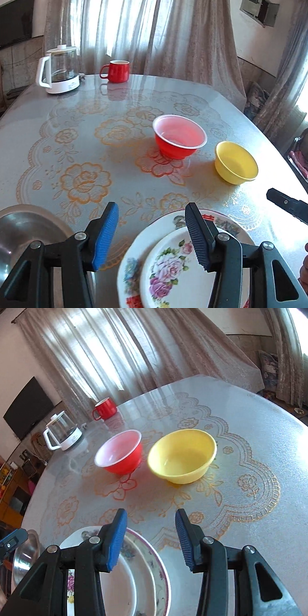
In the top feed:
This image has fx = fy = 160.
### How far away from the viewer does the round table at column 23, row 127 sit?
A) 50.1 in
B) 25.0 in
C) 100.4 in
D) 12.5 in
D

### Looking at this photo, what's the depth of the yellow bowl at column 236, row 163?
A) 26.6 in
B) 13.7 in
B

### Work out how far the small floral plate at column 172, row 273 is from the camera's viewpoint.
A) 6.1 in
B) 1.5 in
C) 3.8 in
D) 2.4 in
A

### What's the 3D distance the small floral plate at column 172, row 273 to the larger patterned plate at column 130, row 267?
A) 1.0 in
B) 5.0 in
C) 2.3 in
C

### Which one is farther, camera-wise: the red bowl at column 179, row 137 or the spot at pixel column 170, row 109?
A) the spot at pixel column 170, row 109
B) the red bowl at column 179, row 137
A

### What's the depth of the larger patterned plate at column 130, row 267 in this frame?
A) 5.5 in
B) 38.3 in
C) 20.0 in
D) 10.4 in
A

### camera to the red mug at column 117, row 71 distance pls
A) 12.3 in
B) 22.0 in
B

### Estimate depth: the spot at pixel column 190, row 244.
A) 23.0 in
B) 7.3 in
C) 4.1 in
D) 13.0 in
B

